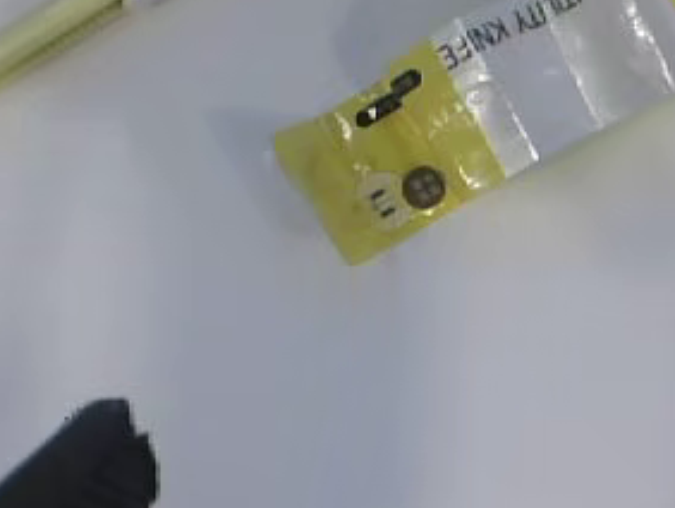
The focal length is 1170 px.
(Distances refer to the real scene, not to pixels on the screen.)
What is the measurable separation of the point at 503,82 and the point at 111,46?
4.19 inches

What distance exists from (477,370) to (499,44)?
8.5cm

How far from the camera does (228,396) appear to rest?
0.311 meters

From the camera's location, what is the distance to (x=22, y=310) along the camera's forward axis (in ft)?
1.038

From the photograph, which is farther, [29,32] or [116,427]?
[29,32]

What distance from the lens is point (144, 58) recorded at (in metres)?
0.310

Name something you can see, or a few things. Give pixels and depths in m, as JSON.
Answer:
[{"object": "wrapper", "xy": [508, 85], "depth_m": 0.271}]

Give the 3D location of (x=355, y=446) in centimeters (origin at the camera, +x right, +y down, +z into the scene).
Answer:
(0.5, 5.0, 30.7)

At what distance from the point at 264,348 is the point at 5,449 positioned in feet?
0.237

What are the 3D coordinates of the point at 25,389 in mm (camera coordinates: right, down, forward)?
(-81, 35, 317)

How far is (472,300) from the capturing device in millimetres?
301

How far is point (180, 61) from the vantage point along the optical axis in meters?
0.308

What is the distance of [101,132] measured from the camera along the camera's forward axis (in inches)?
12.28

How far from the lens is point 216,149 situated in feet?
1.011

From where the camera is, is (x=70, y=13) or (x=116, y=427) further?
(x=70, y=13)

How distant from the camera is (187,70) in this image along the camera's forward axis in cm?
30.8

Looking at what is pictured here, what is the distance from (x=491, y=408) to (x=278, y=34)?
4.38 inches

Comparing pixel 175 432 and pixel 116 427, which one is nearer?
pixel 116 427
